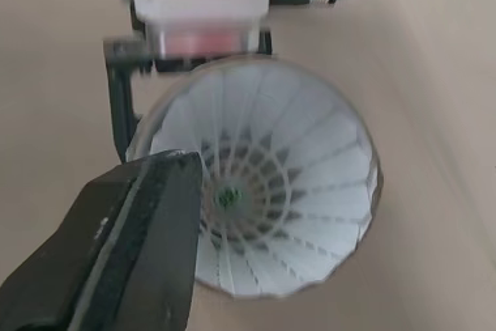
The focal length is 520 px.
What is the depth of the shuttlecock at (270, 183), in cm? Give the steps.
Physical size ≈ 7.0 cm
Edge pixels: (206, 66), (324, 280)
Apparent size = √((324 − 206)² + (280 − 66)²) = 244 px
Depth = focal length × physical size / apparent size = 520 × 7.0 / 244 = 14.9 cm
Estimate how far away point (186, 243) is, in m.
0.088
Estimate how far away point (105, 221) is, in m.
0.066
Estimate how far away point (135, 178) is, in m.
0.076
